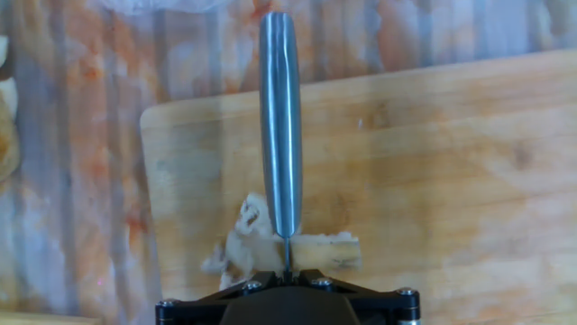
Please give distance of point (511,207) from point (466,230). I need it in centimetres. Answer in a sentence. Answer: The estimated distance from point (466,230) to point (511,207) is 3.5 cm.
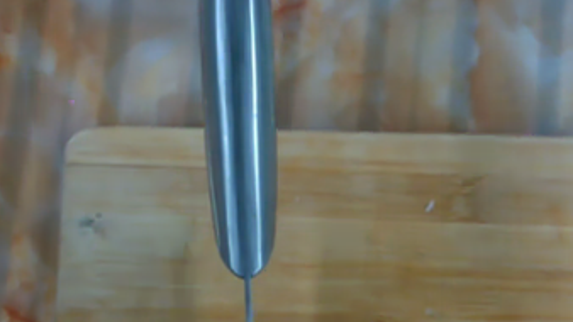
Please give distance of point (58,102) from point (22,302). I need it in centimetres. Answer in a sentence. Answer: The estimated distance from point (22,302) to point (58,102) is 9.2 cm.
